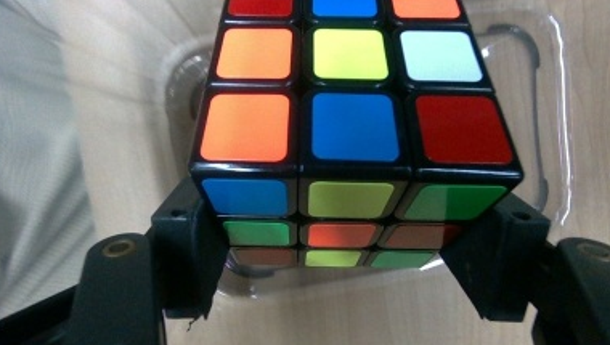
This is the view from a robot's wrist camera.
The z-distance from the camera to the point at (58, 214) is 17.7 centimetres.
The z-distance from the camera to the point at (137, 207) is 16.3 centimetres.
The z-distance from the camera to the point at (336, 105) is 6.7 centimetres.
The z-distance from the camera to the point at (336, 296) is 18.0 centimetres.
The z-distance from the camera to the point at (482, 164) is 6.2 centimetres.
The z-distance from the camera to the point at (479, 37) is 17.1 centimetres.
